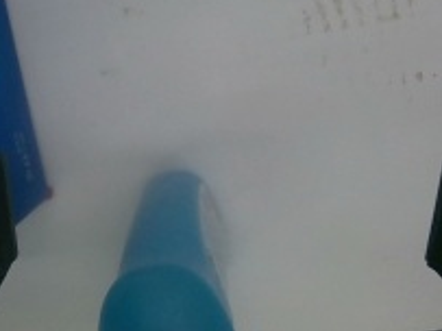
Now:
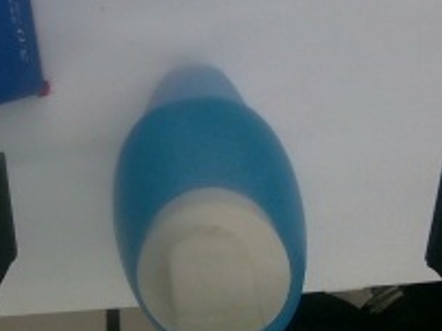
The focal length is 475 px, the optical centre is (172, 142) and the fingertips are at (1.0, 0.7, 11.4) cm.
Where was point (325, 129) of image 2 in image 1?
[292, 213]
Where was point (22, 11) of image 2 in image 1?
[27, 140]
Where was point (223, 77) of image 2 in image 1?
[197, 178]
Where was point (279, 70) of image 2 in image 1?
[248, 167]
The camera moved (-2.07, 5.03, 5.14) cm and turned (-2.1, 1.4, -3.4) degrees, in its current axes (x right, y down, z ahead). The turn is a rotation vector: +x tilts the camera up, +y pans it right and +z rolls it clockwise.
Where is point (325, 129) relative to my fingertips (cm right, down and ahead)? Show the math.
Same point in image 1: (292, 213)
Lens distortion: small
Corrected for the turn = (292, 213) rotated by (2.1, -1.4, 3.4) degrees = (275, 202)
Parallax in y = 202 - 129 = 73 px
Pixels from centre = 202 - 142 = 60 px
Depth = (focal length * move down - pixels from centre * move ahead) / parallax = (475 * 5.03 - 60 * 5.14) / 73 = (2389.25 - 308.4) / 73 = 2080.85 / 73 = 28.5 cm
Right of the camera = (x - centre x) * depth / focal length = (325 - 172) * 28.5 / 475 = 9.2 cm
Down from the camera = (y - centre y) * depth / focal length = (129 - 142) * 28.5 / 475 = -0.8 cm
Offset = (right, down, depth) - fingertips = (9.2, -0.8, 28.5) - (1.0, 0.7, 11.4) = (8.2, -1.5, 17.1) cm
Would the fingertips close on that exact spot? no
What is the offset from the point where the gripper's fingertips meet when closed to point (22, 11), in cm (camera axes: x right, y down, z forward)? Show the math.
Same point in image 1: (27, 140)
Lens distortion: small
Corrected for the turn = (27, 140) rotated by (2.1, -1.4, 3.4) degrees = (15, 113)
Parallax in y = 113 - 11 = 102 px
Pixels from centre = 113 - 142 = -29 px
Depth = (focal length * move down - pixels from centre * move ahead) / parallax = (475 * 5.03 - (-29) * 5.14) / 102 = (2389.25 - (-149.06)) / 102 = 2538.31 / 102 = 24.9 cm
Right of the camera = (x - centre x) * depth / focal length = (22 - 172) * 24.9 / 475 = -7.9 cm
Down from the camera = (y - centre y) * depth / focal length = (11 - 142) * 24.9 / 475 = -6.9 cm
Offset = (right, down, depth) - fingertips = (-7.9, -6.9, 24.9) - (1.0, 0.7, 11.4) = (-8.9, -7.6, 13.5) cm
Would the fingertips close on that exact spot? no
